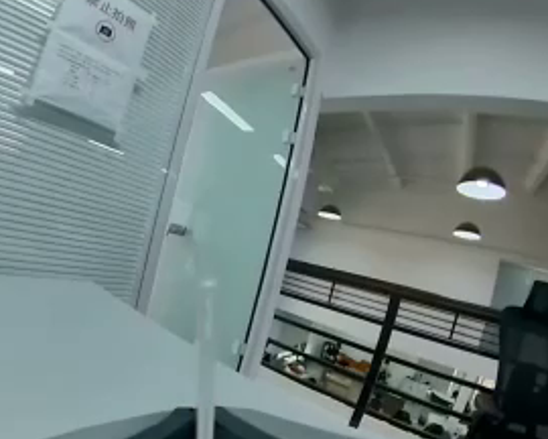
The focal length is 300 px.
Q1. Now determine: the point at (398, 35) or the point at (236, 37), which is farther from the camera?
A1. The point at (398, 35).

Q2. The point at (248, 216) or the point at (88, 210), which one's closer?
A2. The point at (88, 210).

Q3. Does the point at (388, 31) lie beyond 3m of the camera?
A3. No.

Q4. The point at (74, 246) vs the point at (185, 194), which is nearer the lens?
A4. The point at (74, 246).

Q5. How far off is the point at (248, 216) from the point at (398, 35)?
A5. 1.67m.

